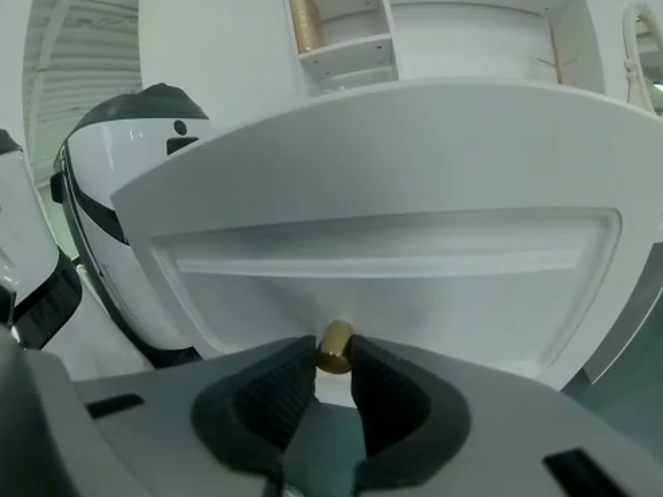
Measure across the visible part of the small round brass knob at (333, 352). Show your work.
Real size ≈ 2.6 cm
Edges: (333, 374), (335, 320)
Size in pixels = √((335 − 333)² + (374 − 320)²) = 54 px
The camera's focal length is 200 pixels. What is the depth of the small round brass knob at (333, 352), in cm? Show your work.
Distance from the camera = focal length × real size / size in pixels = 200 × 2.6 / 54 = 9.6 cm
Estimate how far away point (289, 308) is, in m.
0.108
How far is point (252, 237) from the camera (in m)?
0.096
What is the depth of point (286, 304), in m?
0.107
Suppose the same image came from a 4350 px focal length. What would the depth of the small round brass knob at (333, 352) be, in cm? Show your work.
Distance from the camera = focal length × real size / size in pixels = 4350 × 2.6 / 54 = 209.4 cm
